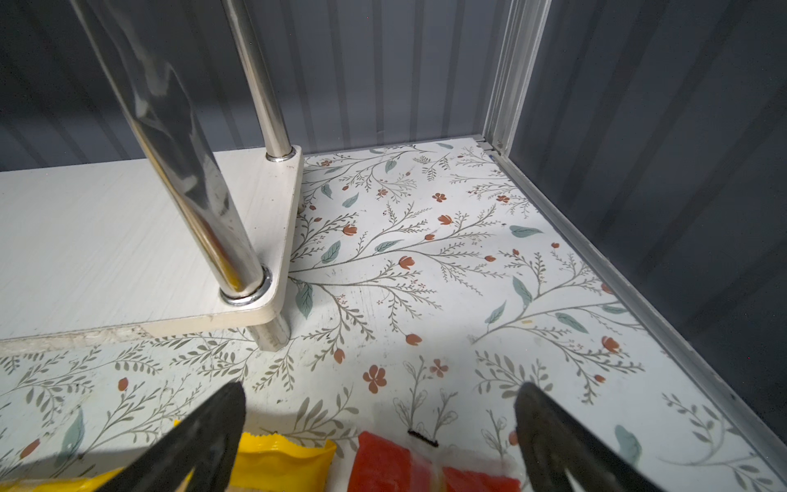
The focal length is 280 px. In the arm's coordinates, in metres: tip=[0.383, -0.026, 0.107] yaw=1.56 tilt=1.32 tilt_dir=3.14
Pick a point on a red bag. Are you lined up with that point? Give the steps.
Red bag: at (383, 464)
Where the gripper would land, going straight down: (379, 456)
Gap right in the picture: about 0.002 m
Gap up in the picture: about -0.004 m
Picture right, in the arm's axes = (cos(yaw), sin(yaw)) = (cos(1.56), sin(1.56)) = (0.011, 1.000)
Picture up, in the arm's axes = (-sin(yaw), cos(yaw)) = (-1.000, 0.011)
Move = gap right * picture right + gap up * picture up = 0.002 * (0.011, 1.000) + (-0.004) * (-1.000, 0.011) = (0.004, 0.002) m
Goal = tip + move = (0.383, -0.026) + (0.004, 0.002) = (0.387, -0.024) m
Distance to move = sqrt(0.004^2 + 0.002^2) = 0.004 m
Lined up (within 0.02 m)? 0.004 < 0.02, so yes
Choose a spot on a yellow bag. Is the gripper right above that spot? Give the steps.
Yellow bag: at (285, 460)
Where the gripper would land, going straight down: (379, 456)
Gap right in the picture: about -0.049 m
Gap up in the picture: about -0.001 m
Picture right, in the arm's axes = (cos(yaw), sin(yaw)) = (cos(1.56), sin(1.56)) = (0.011, 1.000)
Picture up, in the arm's axes = (-sin(yaw), cos(yaw)) = (-1.000, 0.011)
Move = gap right * picture right + gap up * picture up = -0.049 * (0.011, 1.000) + (-0.001) * (-1.000, 0.011) = (0.000, -0.049) m
Goal = tip + move = (0.383, -0.026) + (0.000, -0.049) = (0.383, -0.075) m
Distance to move = sqrt(0.000^2 + (-0.049)^2) = 0.049 m
Lined up (within 0.02 m)? 0.049 >= 0.02, so no
